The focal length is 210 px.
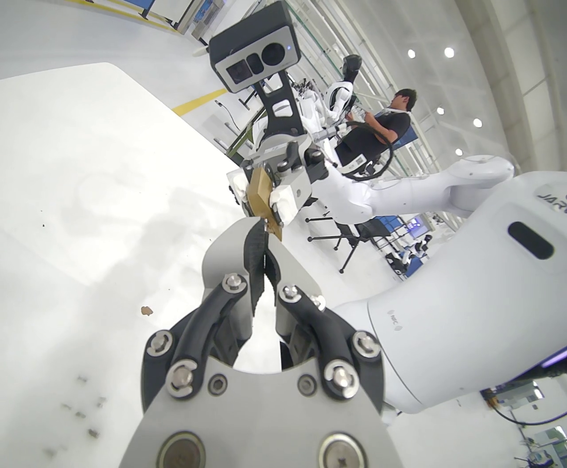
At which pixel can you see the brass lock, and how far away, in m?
(258,195), 0.129 m

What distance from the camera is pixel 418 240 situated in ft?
15.127

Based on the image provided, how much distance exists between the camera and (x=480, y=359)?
270mm

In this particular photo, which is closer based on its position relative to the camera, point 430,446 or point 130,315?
point 130,315

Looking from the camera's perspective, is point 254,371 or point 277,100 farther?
point 254,371

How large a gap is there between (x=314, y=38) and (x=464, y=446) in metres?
7.464

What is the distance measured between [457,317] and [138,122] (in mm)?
698

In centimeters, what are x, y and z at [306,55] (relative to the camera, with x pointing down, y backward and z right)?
(-413.5, -464.3, 87.5)

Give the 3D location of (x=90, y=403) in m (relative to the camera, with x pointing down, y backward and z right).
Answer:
(0.148, -0.170, -0.158)

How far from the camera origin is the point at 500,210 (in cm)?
30.5

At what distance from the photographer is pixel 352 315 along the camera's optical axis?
43.3 centimetres

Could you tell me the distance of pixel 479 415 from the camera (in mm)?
3220

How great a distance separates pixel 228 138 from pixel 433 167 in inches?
196.15

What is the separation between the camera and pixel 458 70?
11.648ft

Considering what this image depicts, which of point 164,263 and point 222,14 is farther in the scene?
point 222,14

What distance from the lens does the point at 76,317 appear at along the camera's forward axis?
201 millimetres

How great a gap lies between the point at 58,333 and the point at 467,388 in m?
0.531

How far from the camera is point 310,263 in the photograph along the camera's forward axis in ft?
7.716
